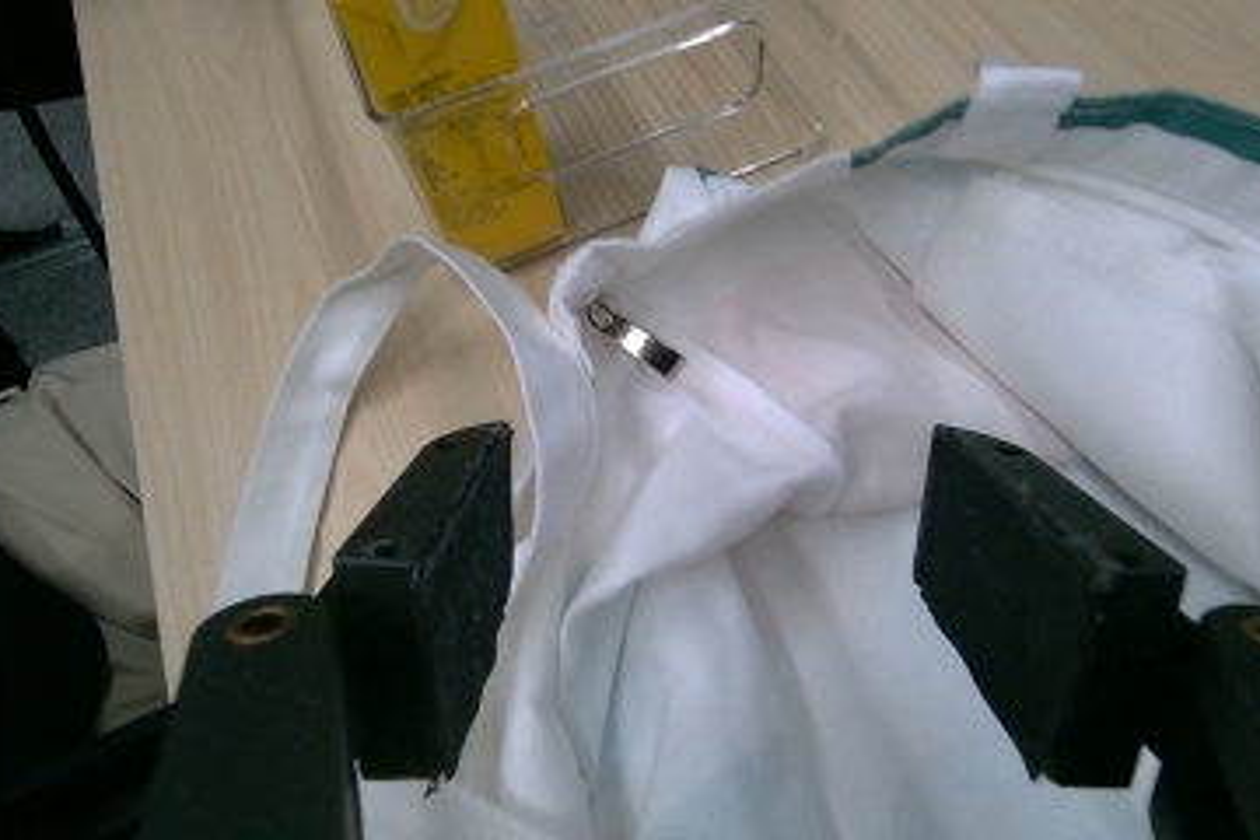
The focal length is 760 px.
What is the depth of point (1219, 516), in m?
0.190
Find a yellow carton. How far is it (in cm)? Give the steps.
Position in the image: (435, 47)
Edges: (396, 141), (519, 90)
Size in the image = √((519 - 396)² + (141 - 90)²) = 133 px
Real size ≈ 3.8 cm
Depth = focal length × real size / size in the image = 760 × 3.8 / 133 = 21.7 cm
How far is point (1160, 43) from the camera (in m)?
0.304
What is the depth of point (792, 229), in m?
0.242
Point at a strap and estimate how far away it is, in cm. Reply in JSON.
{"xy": [271, 547], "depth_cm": 23.2}
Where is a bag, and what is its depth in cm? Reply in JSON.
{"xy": [1069, 274], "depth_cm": 20.8}
